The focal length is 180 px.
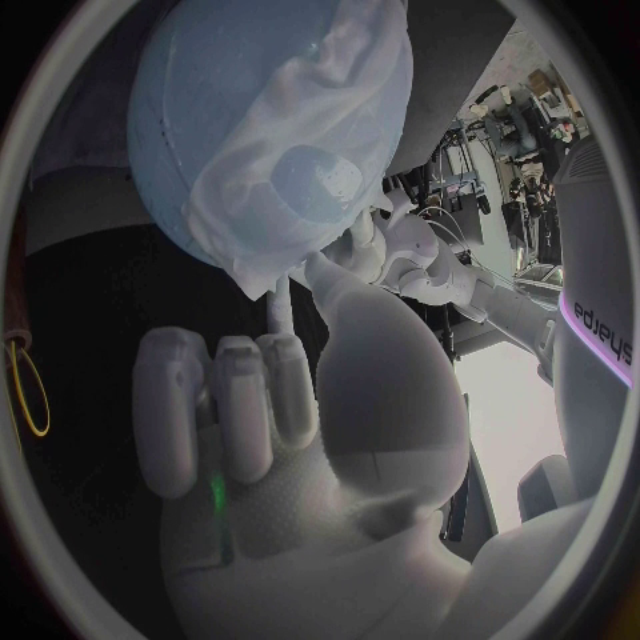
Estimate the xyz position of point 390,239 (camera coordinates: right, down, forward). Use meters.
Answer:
(0.104, -0.089, 0.227)

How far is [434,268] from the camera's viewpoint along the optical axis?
0.270 m

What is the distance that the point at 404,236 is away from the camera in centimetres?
22.3

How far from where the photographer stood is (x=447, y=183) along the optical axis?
921 millimetres

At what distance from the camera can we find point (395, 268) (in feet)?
0.850

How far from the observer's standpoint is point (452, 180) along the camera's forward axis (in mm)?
896

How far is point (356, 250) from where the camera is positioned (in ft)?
0.656

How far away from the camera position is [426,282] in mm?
248

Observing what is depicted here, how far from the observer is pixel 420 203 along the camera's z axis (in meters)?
0.633

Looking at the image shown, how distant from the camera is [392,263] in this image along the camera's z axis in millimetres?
254

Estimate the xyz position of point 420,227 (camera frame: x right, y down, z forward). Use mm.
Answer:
(157, -109, 226)

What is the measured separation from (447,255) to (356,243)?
0.773 feet

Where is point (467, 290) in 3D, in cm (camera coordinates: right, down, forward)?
(36.2, -5.6, 33.2)
